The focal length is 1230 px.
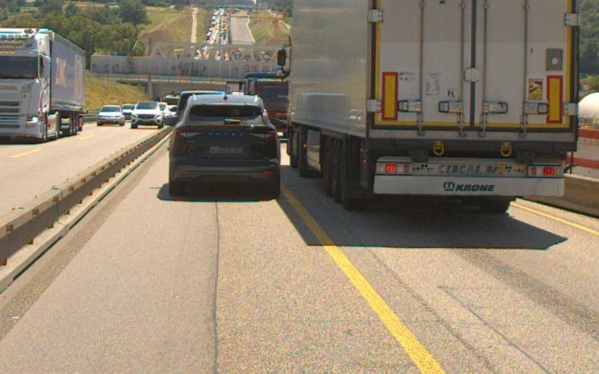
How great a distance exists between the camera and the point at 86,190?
16.7 metres

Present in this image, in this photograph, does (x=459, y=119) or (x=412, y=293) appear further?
(x=459, y=119)

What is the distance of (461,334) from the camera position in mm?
8250

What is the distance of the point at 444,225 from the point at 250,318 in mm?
6853

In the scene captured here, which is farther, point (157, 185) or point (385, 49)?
point (157, 185)

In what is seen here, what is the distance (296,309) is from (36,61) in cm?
3830

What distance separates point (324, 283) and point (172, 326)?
238 centimetres

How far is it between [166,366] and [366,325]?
1.87 metres

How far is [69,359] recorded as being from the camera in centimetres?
727

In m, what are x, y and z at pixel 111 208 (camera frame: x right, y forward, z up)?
(-2.63, 17.08, -0.29)

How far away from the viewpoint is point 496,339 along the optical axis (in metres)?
8.10

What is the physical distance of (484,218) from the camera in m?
16.7

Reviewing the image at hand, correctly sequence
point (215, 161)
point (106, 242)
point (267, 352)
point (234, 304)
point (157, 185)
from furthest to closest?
point (157, 185) → point (215, 161) → point (106, 242) → point (234, 304) → point (267, 352)

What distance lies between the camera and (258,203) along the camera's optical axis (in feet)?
59.9

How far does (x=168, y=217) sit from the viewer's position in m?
15.9

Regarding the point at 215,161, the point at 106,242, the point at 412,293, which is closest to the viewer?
the point at 412,293

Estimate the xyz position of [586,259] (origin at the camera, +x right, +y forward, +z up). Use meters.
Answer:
(2.85, 12.43, -0.68)

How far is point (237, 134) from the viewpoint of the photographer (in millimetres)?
18836

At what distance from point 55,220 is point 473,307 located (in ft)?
17.9

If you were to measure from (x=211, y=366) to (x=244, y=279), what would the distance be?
3274mm

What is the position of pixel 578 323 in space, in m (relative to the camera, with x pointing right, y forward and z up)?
(1.95, 8.75, -0.90)

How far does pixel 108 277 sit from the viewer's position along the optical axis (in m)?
10.5

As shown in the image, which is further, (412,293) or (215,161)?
(215,161)
